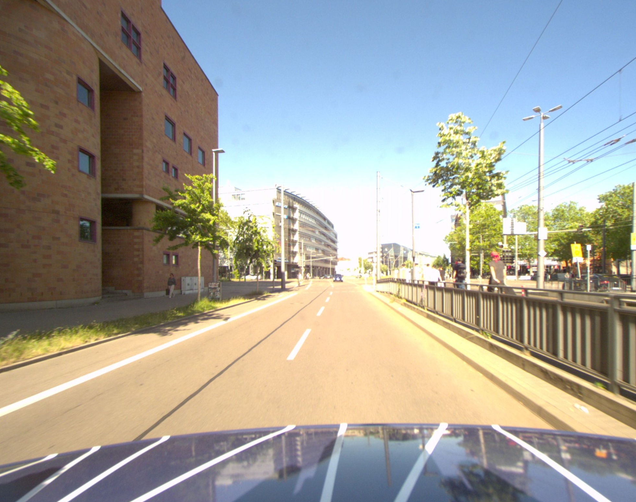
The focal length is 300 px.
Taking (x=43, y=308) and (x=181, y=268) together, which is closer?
(x=43, y=308)

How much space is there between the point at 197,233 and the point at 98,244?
5.72m

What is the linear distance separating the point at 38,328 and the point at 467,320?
12.4 m

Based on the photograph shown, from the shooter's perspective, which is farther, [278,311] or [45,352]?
[278,311]

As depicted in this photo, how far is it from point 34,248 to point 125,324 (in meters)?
6.54

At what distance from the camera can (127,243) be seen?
19.8 meters

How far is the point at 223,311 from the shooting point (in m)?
15.0

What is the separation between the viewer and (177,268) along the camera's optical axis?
23.4m

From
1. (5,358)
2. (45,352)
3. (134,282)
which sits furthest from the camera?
(134,282)

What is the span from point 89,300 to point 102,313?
9.11 ft

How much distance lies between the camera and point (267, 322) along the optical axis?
10.7 metres

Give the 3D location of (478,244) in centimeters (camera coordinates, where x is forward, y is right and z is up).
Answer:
(7226, 4133, 166)

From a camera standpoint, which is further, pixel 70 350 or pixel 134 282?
pixel 134 282

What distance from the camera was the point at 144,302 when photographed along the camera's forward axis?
59.8 feet

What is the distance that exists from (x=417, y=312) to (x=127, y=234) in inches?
728

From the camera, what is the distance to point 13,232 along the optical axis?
13220 millimetres

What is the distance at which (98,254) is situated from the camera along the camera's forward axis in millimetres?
16549

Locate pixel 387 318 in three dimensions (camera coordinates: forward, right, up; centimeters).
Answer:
(1037, 257, -246)

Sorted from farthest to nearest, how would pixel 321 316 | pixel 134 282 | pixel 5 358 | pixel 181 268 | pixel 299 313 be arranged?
pixel 181 268, pixel 134 282, pixel 299 313, pixel 321 316, pixel 5 358

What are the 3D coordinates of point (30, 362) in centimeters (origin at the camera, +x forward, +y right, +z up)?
(630, -566, -226)

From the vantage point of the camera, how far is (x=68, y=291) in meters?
14.5

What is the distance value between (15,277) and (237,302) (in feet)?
29.4

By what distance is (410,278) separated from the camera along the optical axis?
40.6 ft
